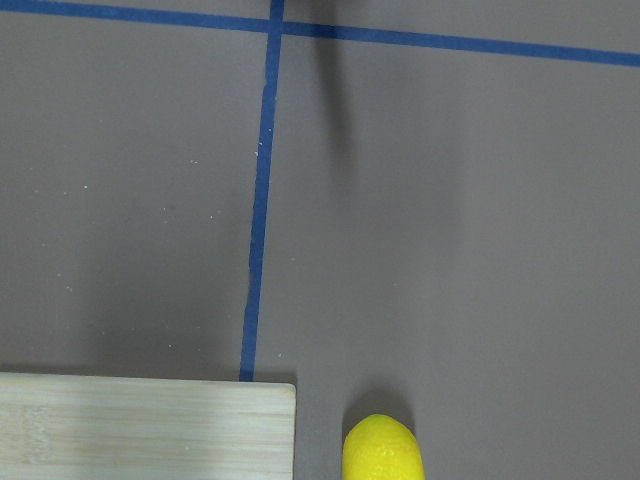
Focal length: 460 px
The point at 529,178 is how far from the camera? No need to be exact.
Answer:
14 inches or so.
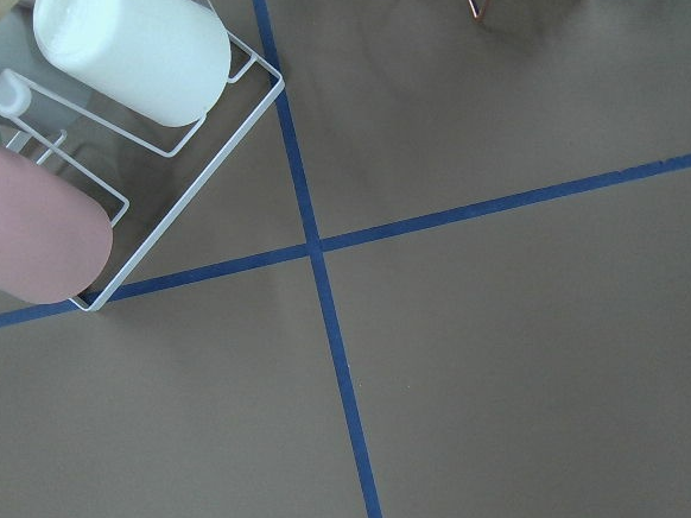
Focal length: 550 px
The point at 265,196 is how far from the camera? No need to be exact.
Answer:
16 inches or so.
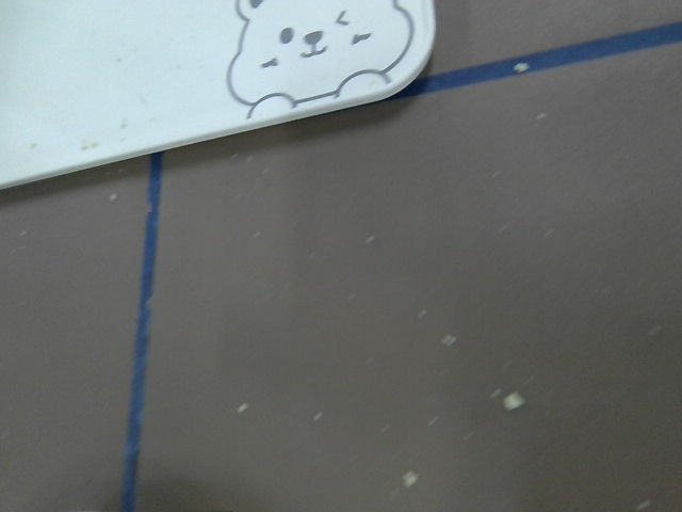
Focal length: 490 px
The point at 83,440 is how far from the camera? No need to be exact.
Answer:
12 inches or so.
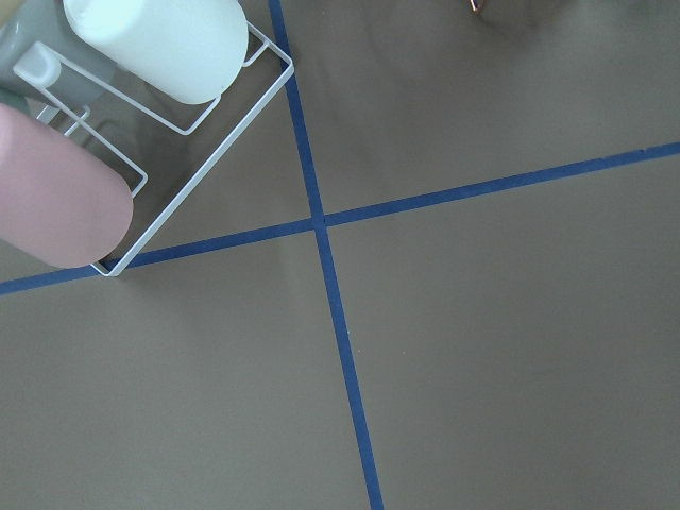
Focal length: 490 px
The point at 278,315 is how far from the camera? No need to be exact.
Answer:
16 inches or so.
